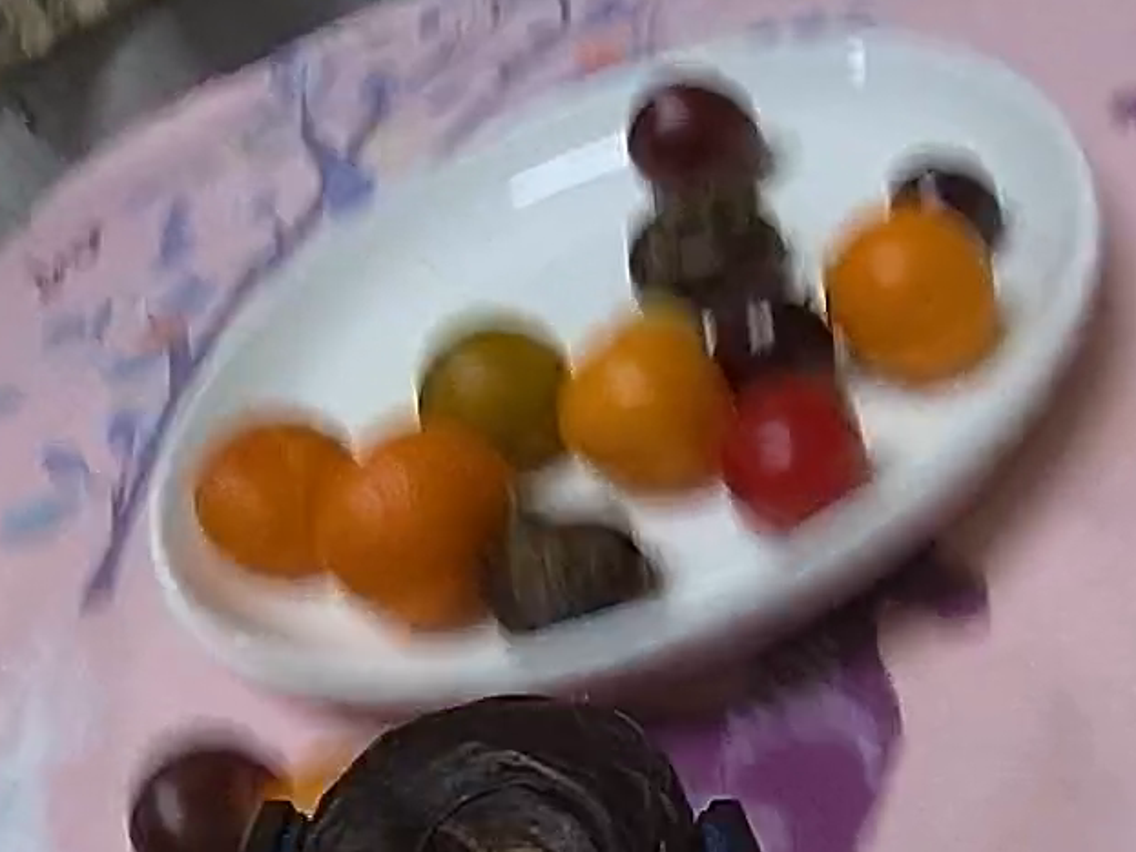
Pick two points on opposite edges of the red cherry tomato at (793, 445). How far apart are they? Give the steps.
True span ~ 2.7 cm
Edges: (724, 480), (850, 417)
Apparent span = sqrt((850 - 724)**2 + (480 - 417)**2) = 141 px
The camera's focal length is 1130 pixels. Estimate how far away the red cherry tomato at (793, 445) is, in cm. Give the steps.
Depth = focal length * true span / apparent span = 1130 * 2.7 / 141 = 21.6 cm
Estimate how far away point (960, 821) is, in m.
0.17
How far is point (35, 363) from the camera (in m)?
0.53
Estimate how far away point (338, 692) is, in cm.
21.0
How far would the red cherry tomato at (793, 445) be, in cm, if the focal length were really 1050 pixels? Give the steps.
Depth = focal length * true span / apparent span = 1050 * 2.7 / 141 = 20.1 cm
